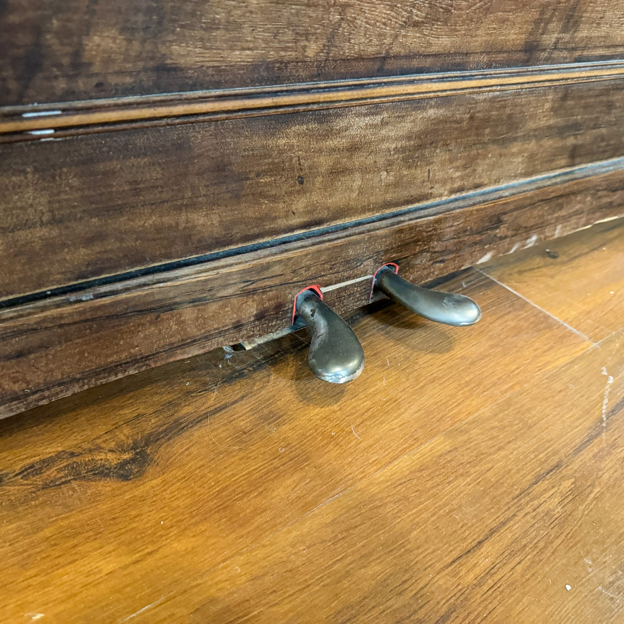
Prompt: What distance separates the red felt washer located at x=375, y=275 from the camera in centimetres? Tell me briefly.
Response: Looks like 68 cm.

Prompt: Estimate how far from the lens the spot at x=538, y=192 is. (in centimetres) Tell me briefly.
Response: 74 cm, roughly.

Prompt: What depth would a depth sensor at the camera report for the spot at x=533, y=337 in centimetres? Tell me briefly.
Response: I'd estimate 72 cm.

Prompt: Let me know the depth of the spot at x=456, y=392. (in centimetres) Tell me briefly.
Response: Approximately 65 cm.

Prompt: Distance of the spot at x=609, y=4 from the lens in centimetres? Tell me briefly.
Response: Around 64 cm.

Prompt: Give the 3D distance separating the red felt washer located at x=375, y=275 and the spot at x=533, y=337. (in centimetres) Tell me briefly.
Response: That's roughly 18 cm.

